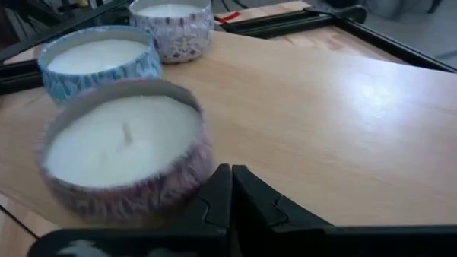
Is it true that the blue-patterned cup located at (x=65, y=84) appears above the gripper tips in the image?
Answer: Yes
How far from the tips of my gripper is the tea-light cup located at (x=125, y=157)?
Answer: Around 5 cm
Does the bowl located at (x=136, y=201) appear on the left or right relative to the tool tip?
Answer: Left
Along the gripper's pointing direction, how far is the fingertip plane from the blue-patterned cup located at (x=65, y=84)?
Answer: Around 2 cm
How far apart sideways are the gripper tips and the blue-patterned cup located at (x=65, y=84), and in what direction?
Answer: 8 cm to the left
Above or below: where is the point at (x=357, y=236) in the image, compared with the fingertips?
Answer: Below
